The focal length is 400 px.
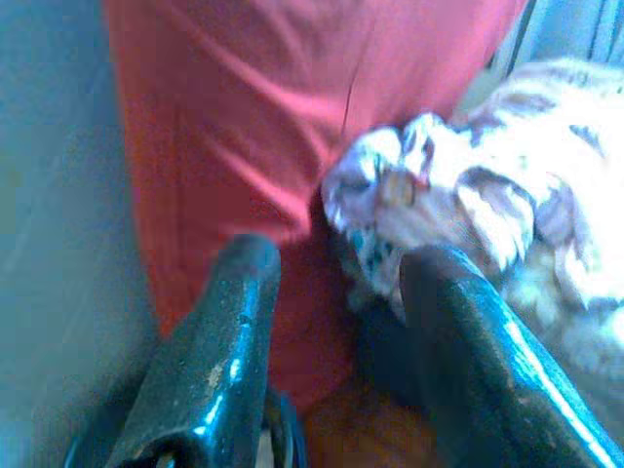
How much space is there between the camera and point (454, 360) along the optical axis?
6.8cm

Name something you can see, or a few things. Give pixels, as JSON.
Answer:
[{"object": "blanket", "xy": [467, 185]}]

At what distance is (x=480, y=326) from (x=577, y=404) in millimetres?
16

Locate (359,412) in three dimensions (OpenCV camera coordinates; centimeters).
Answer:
(9.2, 36.0, 80.6)

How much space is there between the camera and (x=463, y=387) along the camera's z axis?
65 mm

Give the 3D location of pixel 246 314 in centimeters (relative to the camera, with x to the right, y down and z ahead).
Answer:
(-1.1, 1.3, 6.5)

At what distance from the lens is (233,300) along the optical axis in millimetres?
68

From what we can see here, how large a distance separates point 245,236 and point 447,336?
5.2cm

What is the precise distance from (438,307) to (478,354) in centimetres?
1.6

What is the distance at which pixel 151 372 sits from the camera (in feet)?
0.203

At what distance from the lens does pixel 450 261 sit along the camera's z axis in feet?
0.271

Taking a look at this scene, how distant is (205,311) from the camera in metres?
0.068

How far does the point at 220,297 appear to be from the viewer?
0.070 m

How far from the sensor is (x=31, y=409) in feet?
1.693
